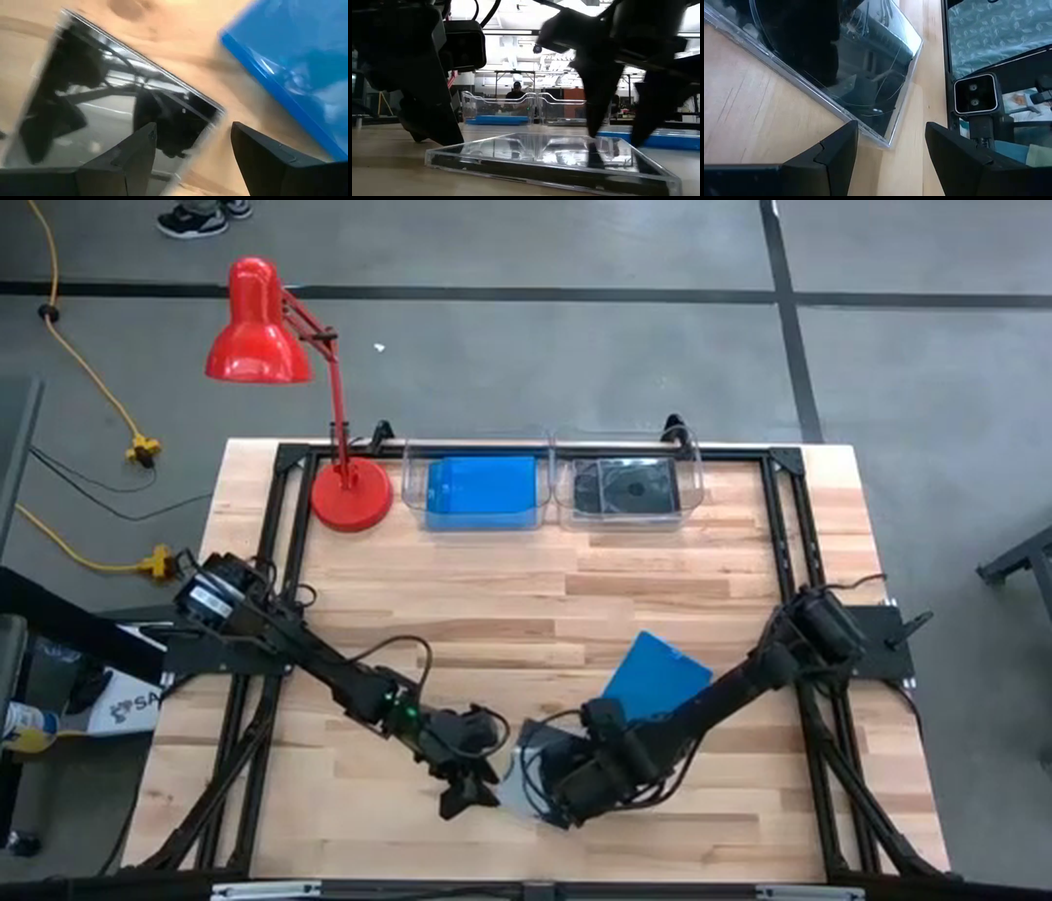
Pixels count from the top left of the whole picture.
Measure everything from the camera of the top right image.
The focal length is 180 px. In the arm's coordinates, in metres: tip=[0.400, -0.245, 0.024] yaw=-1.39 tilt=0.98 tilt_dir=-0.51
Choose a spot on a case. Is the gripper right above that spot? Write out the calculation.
Case: at (886, 135)
Where the gripper would land: (879, 132)
Gap right in the image ≈ 0.007 m
Gap up in the image ≈ -0.001 m
Image right, in the arm's axes = (cos(yaw), sin(yaw)) = (cos(-1.39), sin(-1.39)) = (0.180, -0.984)
Image up, in the arm's axes = (-sin(yaw), cos(yaw)) = (0.984, 0.180)
Move = gap right * image right + gap up * image up = 0.007 * (0.180, -0.984) + (-0.001) * (0.984, 0.180) = (0.000, -0.007) m
New position = tip + move = (0.400, -0.245) + (0.000, -0.007) = (0.400, -0.252) m
Length of the move = sqrt(0.000^2 + (-0.007)^2) = 0.007 m
Lined up (within 0.02 m)? 0.007 < 0.02, so yes
